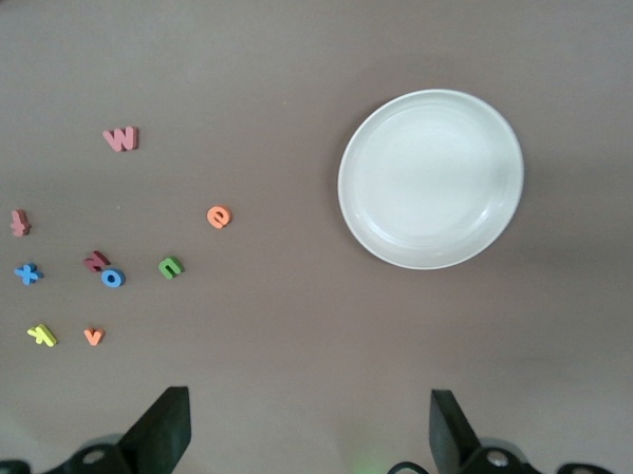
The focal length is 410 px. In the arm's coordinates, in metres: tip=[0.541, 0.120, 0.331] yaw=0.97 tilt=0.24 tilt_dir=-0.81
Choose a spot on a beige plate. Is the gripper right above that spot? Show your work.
Beige plate: pixel (430, 179)
Spot straight below the gripper: (342, 206)
Error right in the image ≈ 0.100 m
Error up in the image ≈ 0.026 m
Image right, in the arm's axes = (cos(yaw), sin(yaw)) = (cos(0.97), sin(0.97)) = (0.565, 0.825)
Image up, in the arm's axes = (-sin(yaw), cos(yaw)) = (-0.825, 0.565)
Move = error right × image right + error up × image up = 0.100 × (0.565, 0.825) + 0.026 × (-0.825, 0.565) = (0.035, 0.097) m
Target = tip + move = (0.541, 0.120) + (0.035, 0.097) = (0.576, 0.217) m
Distance to move = √(0.035² + 0.097²) = 0.103 m
Lined up (within 0.02 m)? 0.103 ≥ 0.02, so no
